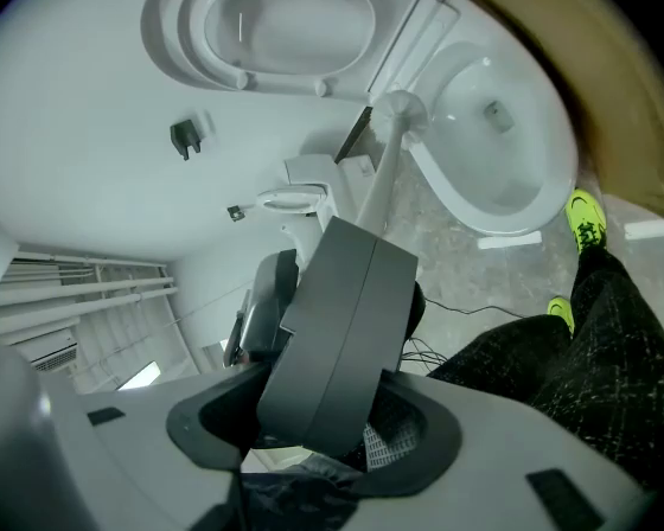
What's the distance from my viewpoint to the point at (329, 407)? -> ~6.8 centimeters
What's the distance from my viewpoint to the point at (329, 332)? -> ~8.4 centimeters
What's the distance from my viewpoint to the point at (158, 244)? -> ~166.8 centimeters
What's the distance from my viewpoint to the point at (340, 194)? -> ~115.6 centimeters
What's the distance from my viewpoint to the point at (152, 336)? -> ~188.3 centimeters
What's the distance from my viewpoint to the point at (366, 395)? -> ~7.4 centimeters
